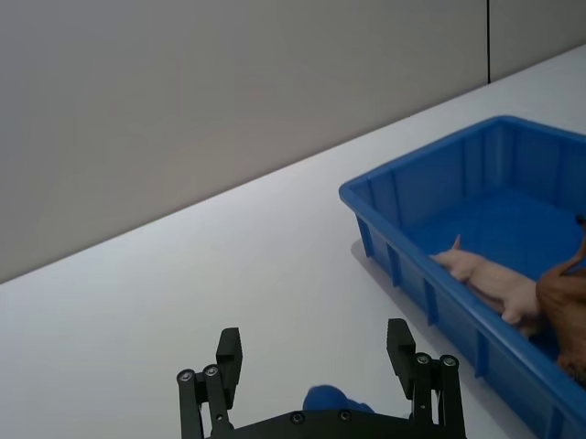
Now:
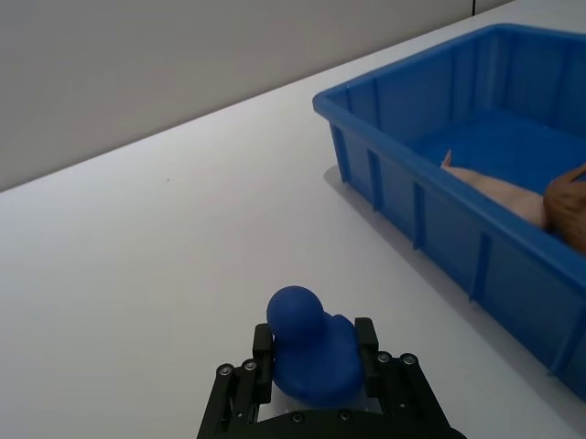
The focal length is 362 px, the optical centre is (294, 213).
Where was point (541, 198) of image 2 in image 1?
[534, 287]
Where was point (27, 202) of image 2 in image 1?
[95, 264]
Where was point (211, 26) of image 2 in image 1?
[251, 108]
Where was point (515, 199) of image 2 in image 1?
[514, 287]
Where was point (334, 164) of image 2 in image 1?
[359, 239]
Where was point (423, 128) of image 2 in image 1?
[438, 206]
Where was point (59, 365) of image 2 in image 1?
[131, 419]
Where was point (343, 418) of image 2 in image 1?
on the gripper
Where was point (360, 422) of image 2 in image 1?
on the gripper
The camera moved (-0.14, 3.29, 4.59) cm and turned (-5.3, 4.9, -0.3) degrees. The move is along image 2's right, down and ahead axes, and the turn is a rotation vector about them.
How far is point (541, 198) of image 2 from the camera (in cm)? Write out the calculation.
Match in image 1: (534, 287)
Lens distortion: small
Without the rotation = (534, 287) rotated by (5.3, -4.9, 0.3) degrees = (489, 251)
Disparity in y = 251 - 198 = 53 px
Pixels from centre = 251 - 213 = 38 px
Depth = (focal length * move down - pixels from centre * move ahead) / disparity = (362 * 3.29 - 38 * 4.59) / 53 = (1190.98 - 174.42) / 53 = 1016.56 / 53 = 19.2 cm
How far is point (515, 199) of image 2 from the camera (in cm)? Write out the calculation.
Match in image 1: (514, 287)
Lens distortion: small
Without the rotation = (514, 287) rotated by (5.3, -4.9, 0.3) degrees = (471, 251)
Disparity in y = 251 - 199 = 52 px
Pixels from centre = 251 - 213 = 38 px
Depth = (focal length * move down - pixels from centre * move ahead) / disparity = (362 * 3.29 - 38 * 4.59) / 52 = (1190.98 - 174.42) / 52 = 1016.56 / 52 = 19.5 cm
